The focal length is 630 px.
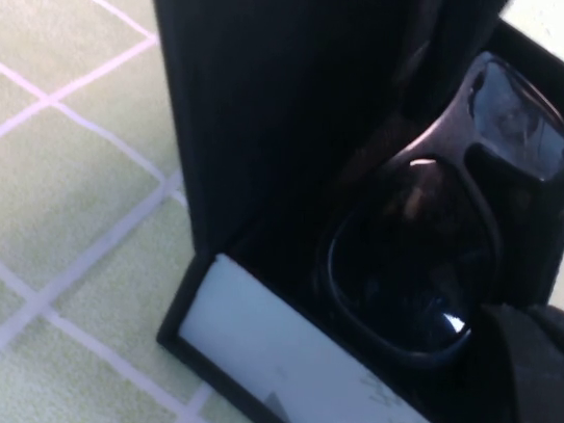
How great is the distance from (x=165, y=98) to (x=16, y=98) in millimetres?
42

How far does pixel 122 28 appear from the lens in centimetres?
20.3

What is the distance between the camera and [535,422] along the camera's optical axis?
7.0 cm

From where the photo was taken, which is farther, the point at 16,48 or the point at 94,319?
the point at 16,48

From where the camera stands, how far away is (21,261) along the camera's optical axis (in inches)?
5.45

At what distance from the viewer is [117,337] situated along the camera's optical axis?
13.7 centimetres

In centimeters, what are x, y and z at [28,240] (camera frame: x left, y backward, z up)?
(5.7, -14.2, -0.7)

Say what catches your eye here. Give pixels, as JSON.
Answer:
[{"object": "black glasses", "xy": [416, 245]}]

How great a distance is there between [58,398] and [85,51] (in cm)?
10.8

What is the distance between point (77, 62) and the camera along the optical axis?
185 millimetres

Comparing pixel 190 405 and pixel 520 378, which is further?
pixel 190 405

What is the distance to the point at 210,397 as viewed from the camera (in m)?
0.137

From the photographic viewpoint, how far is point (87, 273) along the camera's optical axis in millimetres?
144

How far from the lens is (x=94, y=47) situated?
0.631 ft

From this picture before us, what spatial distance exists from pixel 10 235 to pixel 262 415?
6.9 cm

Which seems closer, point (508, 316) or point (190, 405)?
point (508, 316)

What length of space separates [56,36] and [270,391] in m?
0.125

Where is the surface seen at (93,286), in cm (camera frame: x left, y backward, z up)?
(4.3, -14.2, -1.7)
